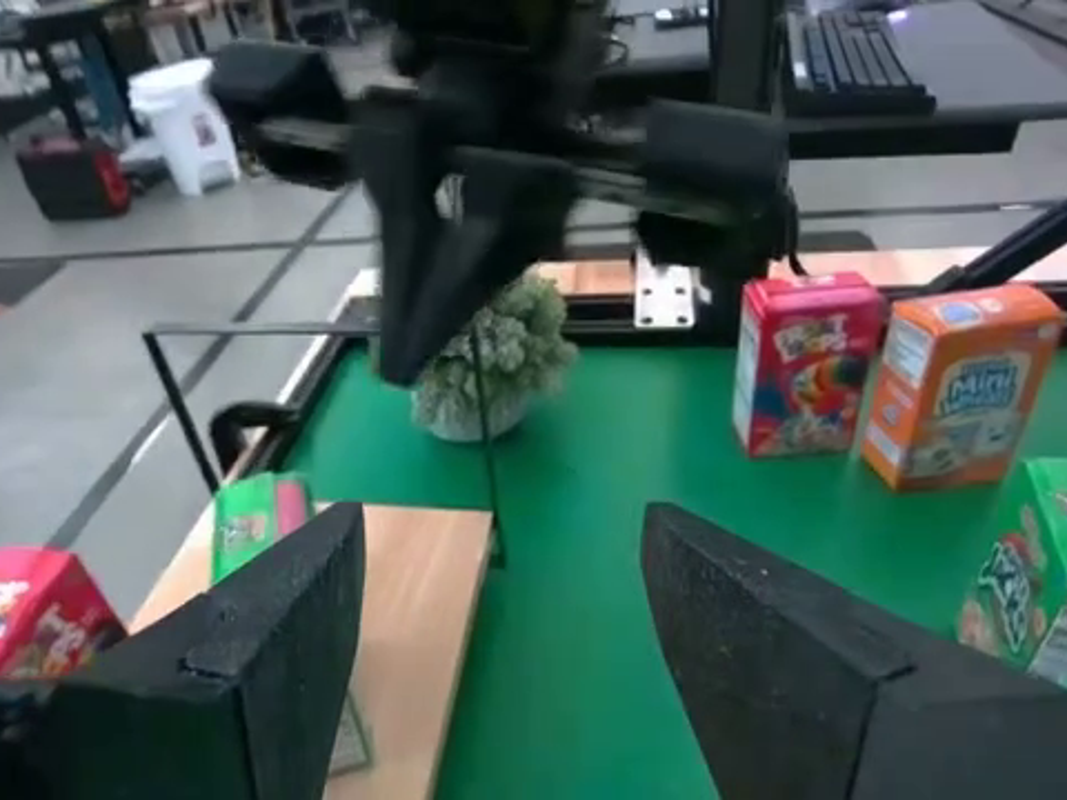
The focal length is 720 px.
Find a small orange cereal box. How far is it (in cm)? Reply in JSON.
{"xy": [970, 347], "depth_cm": 40.5}
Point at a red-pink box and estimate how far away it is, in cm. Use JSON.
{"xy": [25, 623], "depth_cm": 27.5}
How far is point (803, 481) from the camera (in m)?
0.49
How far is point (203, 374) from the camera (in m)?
2.40
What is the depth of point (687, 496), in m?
0.49
